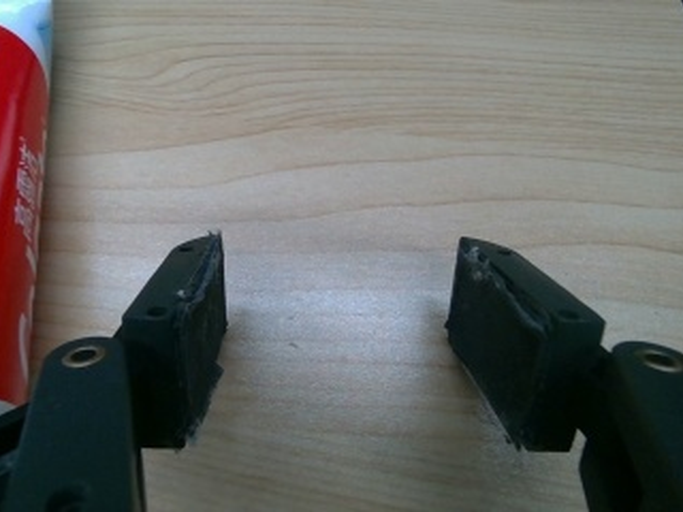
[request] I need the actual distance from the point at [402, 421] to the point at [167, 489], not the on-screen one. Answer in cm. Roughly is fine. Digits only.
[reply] 5
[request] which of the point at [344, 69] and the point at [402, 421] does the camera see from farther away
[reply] point at [344, 69]
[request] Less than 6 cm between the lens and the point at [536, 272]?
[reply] no
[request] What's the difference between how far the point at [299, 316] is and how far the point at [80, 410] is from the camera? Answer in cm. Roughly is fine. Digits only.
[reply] 6
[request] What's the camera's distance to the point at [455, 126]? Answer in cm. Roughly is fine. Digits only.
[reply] 14
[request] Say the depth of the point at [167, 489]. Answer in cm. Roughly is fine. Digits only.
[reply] 9
